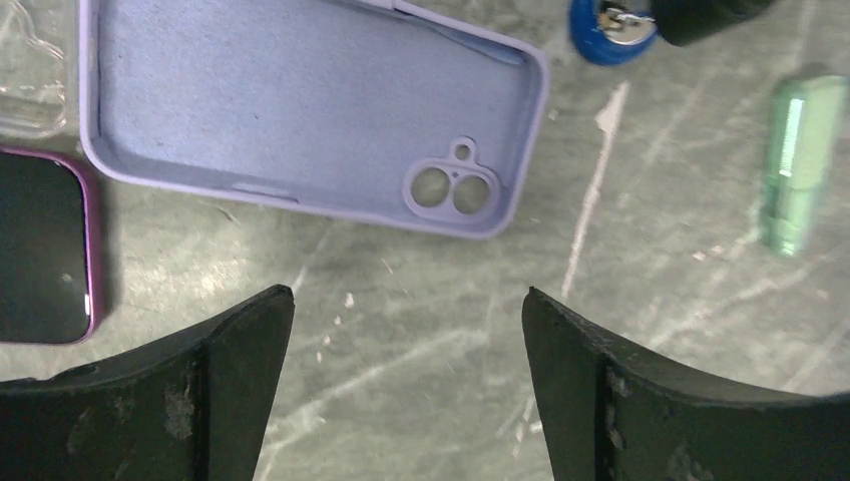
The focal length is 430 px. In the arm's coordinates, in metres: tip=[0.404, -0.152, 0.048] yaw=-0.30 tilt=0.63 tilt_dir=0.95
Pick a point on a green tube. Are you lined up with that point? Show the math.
Green tube: pixel (810, 100)
Spot straight below the gripper: (390, 259)
Error right in the picture ≈ 0.178 m
Error up in the picture ≈ 0.067 m
Picture right, in the arm's axes = (cos(yaw), sin(yaw)) = (cos(-0.30), sin(-0.30)) = (0.955, -0.296)
Picture up, in the arm's axes = (-sin(yaw), cos(yaw)) = (0.296, 0.955)
Move = error right × picture right + error up × picture up = 0.178 × (0.955, -0.296) + 0.067 × (0.296, 0.955) = (0.190, 0.011) m
Target = tip + move = (0.404, -0.152) + (0.190, 0.011) = (0.594, -0.141) m
Distance to move = √(0.190² + 0.011²) = 0.190 m
Lined up (within 0.02 m)? 0.190 ≥ 0.02, so no
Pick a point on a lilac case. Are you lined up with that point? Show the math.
Lilac case: pixel (80, 170)
Spot straight below the gripper: (390, 259)
Error right in the picture ≈ -0.106 m
Error up in the picture ≈ 0.041 m
Picture right, in the arm's axes = (cos(yaw), sin(yaw)) = (cos(-0.30), sin(-0.30)) = (0.955, -0.296)
Picture up, in the arm's axes = (-sin(yaw), cos(yaw)) = (0.296, 0.955)
Move = error right × picture right + error up × picture up = -0.106 × (0.955, -0.296) + 0.041 × (0.296, 0.955) = (-0.089, 0.071) m
Target = tip + move = (0.404, -0.152) + (-0.089, 0.071) = (0.315, -0.081) m
Distance to move = √((-0.089)² + 0.071²) = 0.114 m
Lined up (within 0.02 m)? 0.114 ≥ 0.02, so no
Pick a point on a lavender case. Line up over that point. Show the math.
Lavender case: pixel (346, 109)
Spot straight below the gripper: (390, 259)
Error right in the picture ≈ -0.016 m
Error up in the picture ≈ 0.060 m
Picture right, in the arm's axes = (cos(yaw), sin(yaw)) = (cos(-0.30), sin(-0.30)) = (0.955, -0.296)
Picture up, in the arm's axes = (-sin(yaw), cos(yaw)) = (0.296, 0.955)
Move = error right × picture right + error up × picture up = -0.016 × (0.955, -0.296) + 0.060 × (0.296, 0.955) = (0.002, 0.062) m
Target = tip + move = (0.404, -0.152) + (0.002, 0.062) = (0.406, -0.090) m
Distance to move = √(0.002² + 0.062²) = 0.062 m
Lined up before moving (within 0.02 m)? 0.062 ≥ 0.02, so no
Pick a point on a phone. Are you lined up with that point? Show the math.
Phone: pixel (51, 301)
Spot straight below the gripper: (390, 259)
Error right in the picture ≈ -0.125 m
Error up in the picture ≈ -0.006 m
Picture right, in the arm's axes = (cos(yaw), sin(yaw)) = (cos(-0.30), sin(-0.30)) = (0.955, -0.296)
Picture up, in the arm's axes = (-sin(yaw), cos(yaw)) = (0.296, 0.955)
Move = error right × picture right + error up × picture up = -0.125 × (0.955, -0.296) + (-0.006) × (0.296, 0.955) = (-0.121, 0.031) m
Target = tip + move = (0.404, -0.152) + (-0.121, 0.031) = (0.283, -0.121) m
Distance to move = √((-0.121)² + 0.031²) = 0.125 m
Lined up (within 0.02 m)? 0.125 ≥ 0.02, so no
